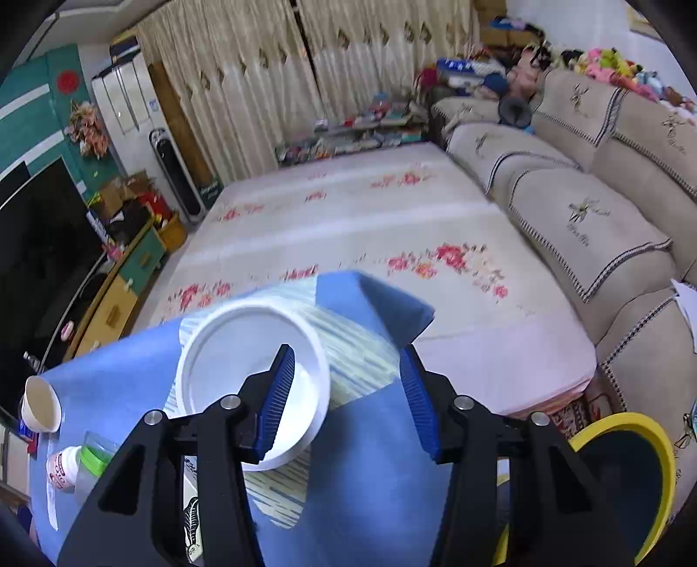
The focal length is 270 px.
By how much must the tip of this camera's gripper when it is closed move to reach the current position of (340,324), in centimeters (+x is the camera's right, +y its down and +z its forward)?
(-0.5, -0.9, 5.9)

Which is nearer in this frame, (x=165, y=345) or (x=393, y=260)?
(x=165, y=345)

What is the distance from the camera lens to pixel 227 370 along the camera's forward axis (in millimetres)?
142

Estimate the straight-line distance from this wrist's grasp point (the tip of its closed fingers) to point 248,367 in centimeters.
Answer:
6.1

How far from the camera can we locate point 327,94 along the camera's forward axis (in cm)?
197.2

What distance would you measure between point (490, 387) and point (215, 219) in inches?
71.50

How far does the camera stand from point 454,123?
136.2 centimetres

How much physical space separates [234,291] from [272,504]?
1065 mm

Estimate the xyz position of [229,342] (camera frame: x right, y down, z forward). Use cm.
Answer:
(-6.9, 3.4, 14.6)

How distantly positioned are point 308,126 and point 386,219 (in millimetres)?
1568

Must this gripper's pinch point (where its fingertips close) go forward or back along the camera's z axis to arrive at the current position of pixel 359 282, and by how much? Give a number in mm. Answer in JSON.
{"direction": "forward", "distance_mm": 76}

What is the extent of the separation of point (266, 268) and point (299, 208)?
1.608 ft

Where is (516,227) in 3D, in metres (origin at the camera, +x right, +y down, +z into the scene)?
(0.764, -0.261, 1.002)

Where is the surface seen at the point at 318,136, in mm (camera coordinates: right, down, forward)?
(-238, -1273, 2038)

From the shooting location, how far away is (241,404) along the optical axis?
7.1cm

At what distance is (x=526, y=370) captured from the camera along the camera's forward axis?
1.965 feet

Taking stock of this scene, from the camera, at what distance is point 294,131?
2153 millimetres

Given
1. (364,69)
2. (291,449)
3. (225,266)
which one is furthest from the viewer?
(364,69)

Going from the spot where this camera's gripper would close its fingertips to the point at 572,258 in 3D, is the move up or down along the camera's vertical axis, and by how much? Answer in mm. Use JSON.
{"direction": "up", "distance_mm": 121}

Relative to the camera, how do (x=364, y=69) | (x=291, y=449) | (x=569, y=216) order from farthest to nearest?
(x=364, y=69), (x=569, y=216), (x=291, y=449)

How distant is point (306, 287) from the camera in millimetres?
208

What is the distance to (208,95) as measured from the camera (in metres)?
1.717

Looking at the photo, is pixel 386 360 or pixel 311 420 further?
pixel 386 360

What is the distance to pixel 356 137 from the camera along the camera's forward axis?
194.0 centimetres

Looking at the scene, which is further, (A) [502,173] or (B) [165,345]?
(A) [502,173]

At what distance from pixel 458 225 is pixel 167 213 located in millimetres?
2123

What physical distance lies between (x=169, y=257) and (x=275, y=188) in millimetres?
1017
